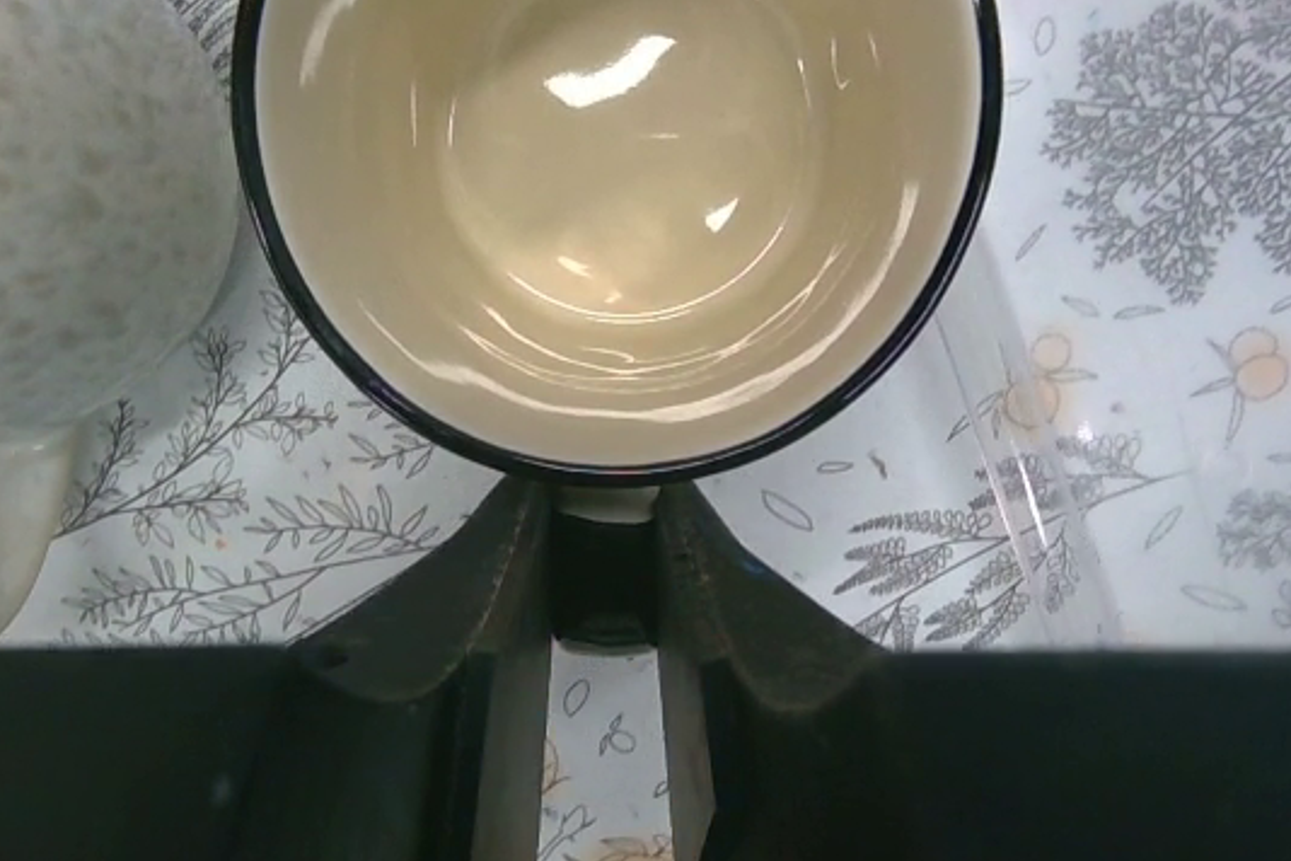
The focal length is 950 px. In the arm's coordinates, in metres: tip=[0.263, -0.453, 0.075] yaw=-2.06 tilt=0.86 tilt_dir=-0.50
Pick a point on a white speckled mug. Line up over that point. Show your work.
White speckled mug: at (49, 175)
Where the gripper would land: (605, 486)
Offset right in the image: about -0.073 m
Offset up in the image: about 0.044 m
Image right, in the arm's axes = (cos(yaw), sin(yaw)) = (cos(-2.06), sin(-2.06)) = (-0.470, -0.883)
Image up, in the arm's axes = (-sin(yaw), cos(yaw)) = (0.883, -0.470)
Move = offset right * image right + offset up * image up = -0.073 * (-0.470, -0.883) + 0.044 * (0.883, -0.470) = (0.073, 0.044) m
New position = tip + move = (0.263, -0.453) + (0.073, 0.044) = (0.336, -0.409) m
Length of the move = sqrt(0.073^2 + 0.044^2) = 0.085 m
Lined up to begin with (within 0.02 m)? 0.085 >= 0.02, so no
